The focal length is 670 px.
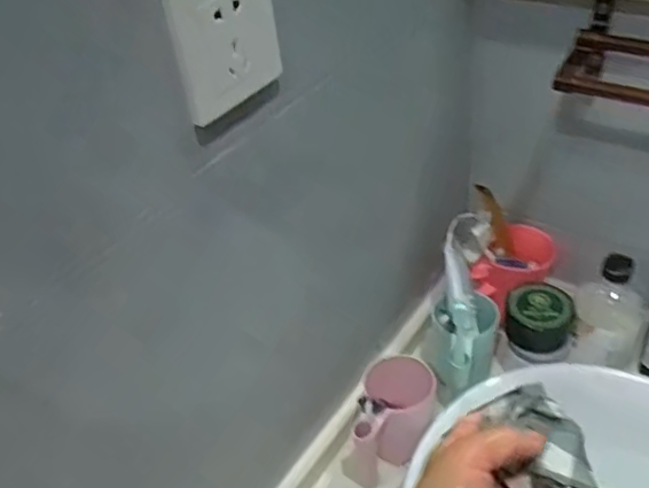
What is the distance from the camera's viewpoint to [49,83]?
288 millimetres

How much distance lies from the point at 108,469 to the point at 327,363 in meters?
0.268

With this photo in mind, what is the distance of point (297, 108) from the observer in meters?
0.527

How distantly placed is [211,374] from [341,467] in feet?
0.756

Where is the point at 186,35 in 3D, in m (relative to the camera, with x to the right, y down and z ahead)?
(-0.082, -0.123, 0.392)

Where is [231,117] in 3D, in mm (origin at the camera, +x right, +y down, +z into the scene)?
(-64, -87, 459)

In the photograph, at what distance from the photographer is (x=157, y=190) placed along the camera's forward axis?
0.432 metres

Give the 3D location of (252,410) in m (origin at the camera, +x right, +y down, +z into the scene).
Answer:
(-0.072, 0.168, 0.681)

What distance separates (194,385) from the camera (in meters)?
0.596

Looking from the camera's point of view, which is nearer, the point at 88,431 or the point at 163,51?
the point at 163,51

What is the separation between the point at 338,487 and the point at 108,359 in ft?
1.109

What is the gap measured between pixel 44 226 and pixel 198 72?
134 millimetres

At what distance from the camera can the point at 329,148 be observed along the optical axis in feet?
1.920

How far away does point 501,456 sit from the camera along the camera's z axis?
14.16 inches

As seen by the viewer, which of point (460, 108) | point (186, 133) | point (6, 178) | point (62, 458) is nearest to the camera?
point (6, 178)

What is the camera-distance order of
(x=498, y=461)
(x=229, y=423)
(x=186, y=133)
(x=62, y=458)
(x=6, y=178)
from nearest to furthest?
(x=6, y=178) → (x=498, y=461) → (x=186, y=133) → (x=62, y=458) → (x=229, y=423)

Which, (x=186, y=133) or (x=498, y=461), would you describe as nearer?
(x=498, y=461)

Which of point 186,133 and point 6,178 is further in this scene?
point 186,133

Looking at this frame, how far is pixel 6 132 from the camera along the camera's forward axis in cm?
26.9

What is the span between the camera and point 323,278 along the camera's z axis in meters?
0.674

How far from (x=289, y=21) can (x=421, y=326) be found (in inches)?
19.12

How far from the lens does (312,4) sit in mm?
508

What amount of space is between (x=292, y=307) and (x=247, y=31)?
301mm
